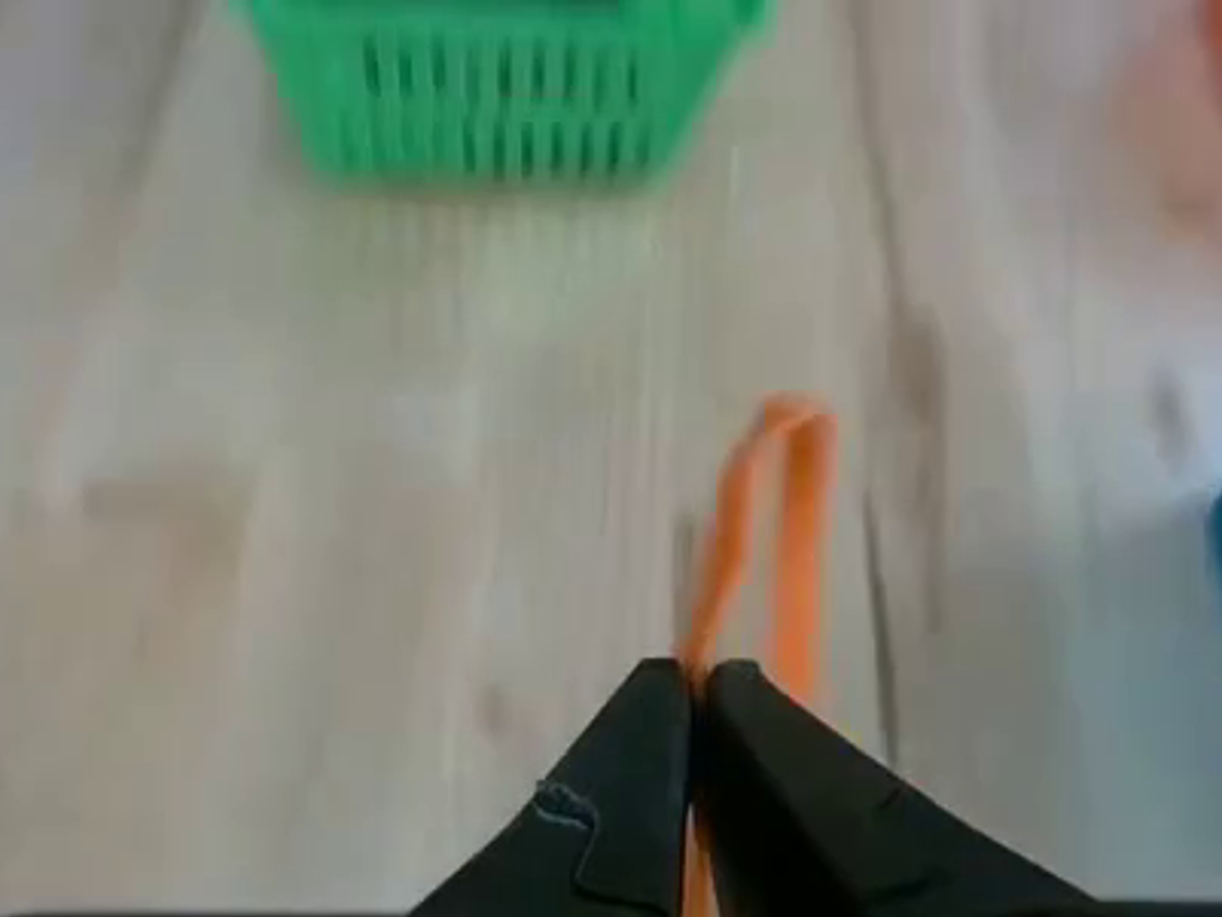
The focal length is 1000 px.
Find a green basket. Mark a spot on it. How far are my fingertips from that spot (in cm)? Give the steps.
Where the fingertips would meet: at (710, 709), depth ≈ 10.9 cm
Green basket: at (440, 89), depth ≈ 21.5 cm
Forward = object depth - fingertip depth = 21.5 - 10.9 = 10.6 cm
Right of the fingertips ≈ -4.8 cm
Down from the fingertips ≈ -11.6 cm
Total distance = √(forward² + right² + down²) = √(10.6² + (-4.8)² + (-11.6)²) = 16.4 cm
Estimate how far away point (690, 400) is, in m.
0.230
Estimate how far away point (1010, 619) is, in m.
0.217
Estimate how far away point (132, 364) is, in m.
0.212
